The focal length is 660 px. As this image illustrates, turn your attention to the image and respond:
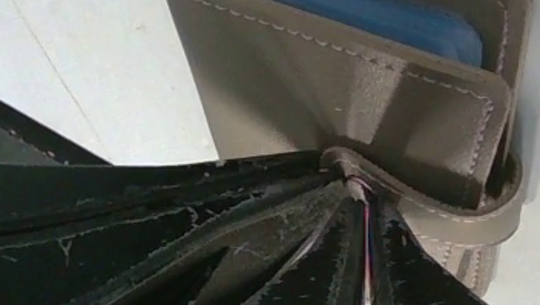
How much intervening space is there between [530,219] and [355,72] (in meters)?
0.06

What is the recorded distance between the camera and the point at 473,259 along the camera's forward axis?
0.15 metres

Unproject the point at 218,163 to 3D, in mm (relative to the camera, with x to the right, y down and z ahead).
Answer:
(-10, 2, 139)

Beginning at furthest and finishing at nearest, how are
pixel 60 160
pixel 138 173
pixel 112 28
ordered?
pixel 60 160, pixel 112 28, pixel 138 173

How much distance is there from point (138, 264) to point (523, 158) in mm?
82

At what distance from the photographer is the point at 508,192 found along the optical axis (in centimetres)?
13.4

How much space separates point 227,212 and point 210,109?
3.7 cm

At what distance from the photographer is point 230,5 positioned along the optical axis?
0.13 m

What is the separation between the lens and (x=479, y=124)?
11.5 cm

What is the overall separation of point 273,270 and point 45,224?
0.165 feet

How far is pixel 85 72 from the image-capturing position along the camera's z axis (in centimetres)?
22.9

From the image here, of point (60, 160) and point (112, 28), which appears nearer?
point (112, 28)

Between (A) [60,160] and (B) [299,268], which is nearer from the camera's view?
(B) [299,268]

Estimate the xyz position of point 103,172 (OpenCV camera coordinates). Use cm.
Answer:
(-3.0, 0.4, 12.8)

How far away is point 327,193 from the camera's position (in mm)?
146

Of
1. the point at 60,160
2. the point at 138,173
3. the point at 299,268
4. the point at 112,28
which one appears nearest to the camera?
the point at 299,268

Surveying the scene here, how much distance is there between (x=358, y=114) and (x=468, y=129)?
23mm

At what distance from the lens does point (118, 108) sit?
0.767ft

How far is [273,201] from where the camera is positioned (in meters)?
0.14

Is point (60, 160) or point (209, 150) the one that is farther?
point (60, 160)

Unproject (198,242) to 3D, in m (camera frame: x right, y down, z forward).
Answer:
(-0.012, 0.016, 0.122)

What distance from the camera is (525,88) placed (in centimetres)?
12.4
